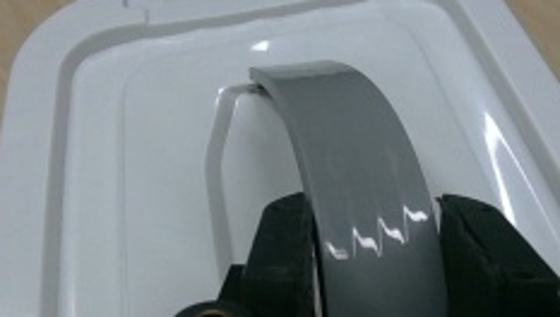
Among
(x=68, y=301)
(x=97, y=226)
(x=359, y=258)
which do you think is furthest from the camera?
(x=97, y=226)

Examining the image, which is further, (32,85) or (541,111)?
(32,85)

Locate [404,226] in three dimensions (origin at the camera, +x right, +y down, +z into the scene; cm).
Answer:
(2.7, 1.5, 11.1)

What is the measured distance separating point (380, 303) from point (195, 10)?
0.975 ft

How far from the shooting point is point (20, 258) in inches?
10.42

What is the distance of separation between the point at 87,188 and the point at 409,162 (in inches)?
8.76

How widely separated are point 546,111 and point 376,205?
0.217m

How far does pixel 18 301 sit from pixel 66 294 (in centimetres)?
2.2

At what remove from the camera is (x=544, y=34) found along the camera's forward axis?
354 millimetres

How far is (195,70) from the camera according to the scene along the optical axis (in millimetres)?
343

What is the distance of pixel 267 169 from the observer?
29.6 cm

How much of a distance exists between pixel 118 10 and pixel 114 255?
0.565 feet

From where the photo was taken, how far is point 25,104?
0.324m

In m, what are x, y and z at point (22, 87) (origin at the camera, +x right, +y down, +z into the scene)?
(-0.152, -0.041, 0.332)

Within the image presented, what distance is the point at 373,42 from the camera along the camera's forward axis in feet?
1.127

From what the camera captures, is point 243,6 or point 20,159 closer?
point 20,159

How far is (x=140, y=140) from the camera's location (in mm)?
318

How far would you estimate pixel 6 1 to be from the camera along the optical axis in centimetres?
41.7

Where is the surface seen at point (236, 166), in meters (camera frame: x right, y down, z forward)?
(-0.024, 0.005, 0.300)

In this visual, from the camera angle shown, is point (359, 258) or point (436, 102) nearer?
point (359, 258)

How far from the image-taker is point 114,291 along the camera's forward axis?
0.266 metres

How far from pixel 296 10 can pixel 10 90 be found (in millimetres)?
184

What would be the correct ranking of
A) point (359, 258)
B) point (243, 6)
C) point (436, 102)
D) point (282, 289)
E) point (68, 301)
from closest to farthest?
1. point (282, 289)
2. point (359, 258)
3. point (68, 301)
4. point (436, 102)
5. point (243, 6)
